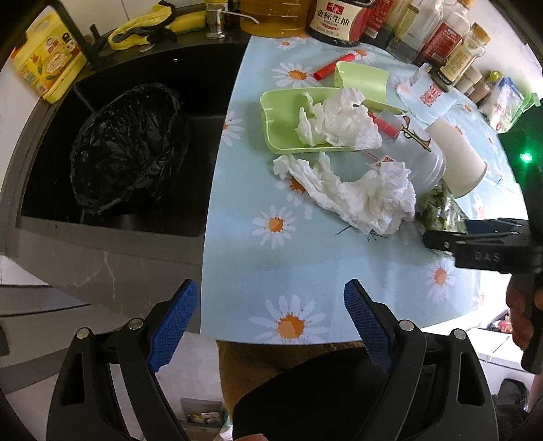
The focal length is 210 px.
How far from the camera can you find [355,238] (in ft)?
0.60

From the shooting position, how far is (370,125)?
0.480 ft

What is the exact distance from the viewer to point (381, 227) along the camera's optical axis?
6.55 inches

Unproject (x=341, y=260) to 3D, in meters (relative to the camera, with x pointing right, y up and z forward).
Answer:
(0.061, -0.030, 0.177)

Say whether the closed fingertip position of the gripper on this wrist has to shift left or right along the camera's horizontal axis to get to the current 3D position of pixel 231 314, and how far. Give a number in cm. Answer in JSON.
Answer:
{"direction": "left", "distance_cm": 3.4}

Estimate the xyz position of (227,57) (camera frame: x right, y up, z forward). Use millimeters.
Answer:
(-74, 276, 253)

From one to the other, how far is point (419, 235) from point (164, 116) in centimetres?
44.8

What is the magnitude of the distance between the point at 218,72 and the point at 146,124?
181mm

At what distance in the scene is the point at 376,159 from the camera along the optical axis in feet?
0.65

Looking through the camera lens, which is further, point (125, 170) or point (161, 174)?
point (125, 170)

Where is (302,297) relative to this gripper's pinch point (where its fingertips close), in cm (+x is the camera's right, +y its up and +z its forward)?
(2.6, -2.5, 3.9)

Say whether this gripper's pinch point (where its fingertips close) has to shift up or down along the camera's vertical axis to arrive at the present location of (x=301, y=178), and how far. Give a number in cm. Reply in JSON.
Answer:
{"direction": "up", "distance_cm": 7.4}

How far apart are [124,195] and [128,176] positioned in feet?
0.61

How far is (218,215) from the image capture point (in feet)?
0.57

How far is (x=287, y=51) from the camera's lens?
0.23 meters

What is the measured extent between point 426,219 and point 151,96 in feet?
1.49

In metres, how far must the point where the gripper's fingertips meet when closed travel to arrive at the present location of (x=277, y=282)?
0.04

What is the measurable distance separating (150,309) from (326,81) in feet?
1.07

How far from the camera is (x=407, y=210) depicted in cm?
14.4

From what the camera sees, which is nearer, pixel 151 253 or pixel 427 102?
pixel 151 253

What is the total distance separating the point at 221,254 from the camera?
0.17 meters

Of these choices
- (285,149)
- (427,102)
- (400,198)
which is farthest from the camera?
(427,102)

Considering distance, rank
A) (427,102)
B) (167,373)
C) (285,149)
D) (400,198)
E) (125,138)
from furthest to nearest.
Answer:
1. (167,373)
2. (125,138)
3. (427,102)
4. (285,149)
5. (400,198)

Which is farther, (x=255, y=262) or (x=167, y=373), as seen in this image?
(x=167, y=373)

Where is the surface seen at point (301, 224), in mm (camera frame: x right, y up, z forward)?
(25, 2, 180)

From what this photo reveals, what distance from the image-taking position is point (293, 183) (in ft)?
0.61

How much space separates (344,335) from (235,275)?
0.371 ft
